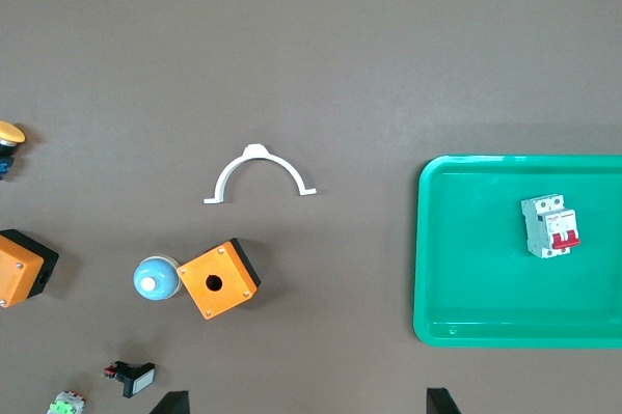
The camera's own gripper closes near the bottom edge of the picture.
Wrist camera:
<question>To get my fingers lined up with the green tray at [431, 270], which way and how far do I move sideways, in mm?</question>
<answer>152 mm right</answer>
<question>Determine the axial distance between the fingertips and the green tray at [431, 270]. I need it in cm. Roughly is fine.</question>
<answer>about 41 cm</answer>
